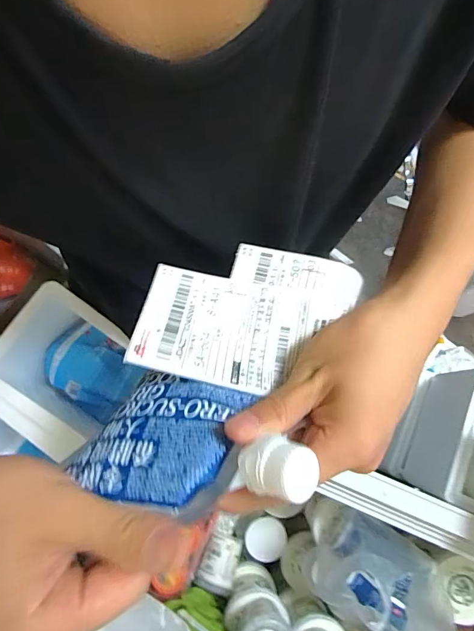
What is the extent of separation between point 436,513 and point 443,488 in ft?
0.146

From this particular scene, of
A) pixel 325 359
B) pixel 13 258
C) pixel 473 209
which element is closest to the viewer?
pixel 325 359

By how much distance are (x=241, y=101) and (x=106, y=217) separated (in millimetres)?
115

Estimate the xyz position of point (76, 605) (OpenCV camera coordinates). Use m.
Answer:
(-0.063, 0.113, 0.156)

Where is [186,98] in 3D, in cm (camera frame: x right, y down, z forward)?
(-2.1, -8.8, 16.2)

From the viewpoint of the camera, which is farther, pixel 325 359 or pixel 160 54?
pixel 325 359

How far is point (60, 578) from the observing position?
0.163 meters

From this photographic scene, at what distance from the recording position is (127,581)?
0.544 feet

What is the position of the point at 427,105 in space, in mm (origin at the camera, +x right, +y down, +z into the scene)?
(112, -123, 234)

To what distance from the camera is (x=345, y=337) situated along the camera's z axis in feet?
0.704

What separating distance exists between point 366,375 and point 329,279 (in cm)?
7.4

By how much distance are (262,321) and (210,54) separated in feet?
0.495

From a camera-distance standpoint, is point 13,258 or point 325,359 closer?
point 325,359

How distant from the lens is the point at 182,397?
0.732ft

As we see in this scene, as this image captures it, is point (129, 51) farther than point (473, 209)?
No

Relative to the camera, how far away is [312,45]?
156mm

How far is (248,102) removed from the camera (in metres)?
0.169

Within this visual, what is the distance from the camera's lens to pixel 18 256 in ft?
3.859

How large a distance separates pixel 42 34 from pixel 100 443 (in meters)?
0.181

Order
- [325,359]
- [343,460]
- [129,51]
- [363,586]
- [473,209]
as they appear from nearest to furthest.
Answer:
[129,51] → [343,460] → [325,359] → [473,209] → [363,586]

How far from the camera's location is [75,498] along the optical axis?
6.74 inches

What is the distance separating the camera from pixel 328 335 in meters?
0.224

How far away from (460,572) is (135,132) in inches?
37.67
